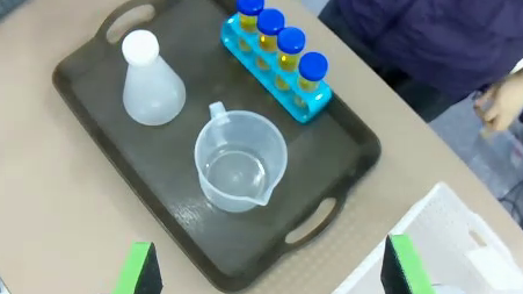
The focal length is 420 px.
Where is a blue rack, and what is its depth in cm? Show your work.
Location: (302, 104)
Endpoints: (229, 19), (321, 111)
Apparent size = √((321 − 229)² + (111 − 19)²) = 130 px
Physical size ≈ 17.4 cm
Depth = focal length × physical size ÷ apparent size = 420 × 17.4 ÷ 130 = 56.2 cm
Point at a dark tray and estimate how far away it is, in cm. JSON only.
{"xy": [332, 150], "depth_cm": 56.5}
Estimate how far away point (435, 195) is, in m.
0.49
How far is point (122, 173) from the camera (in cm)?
49.4
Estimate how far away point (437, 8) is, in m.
0.61
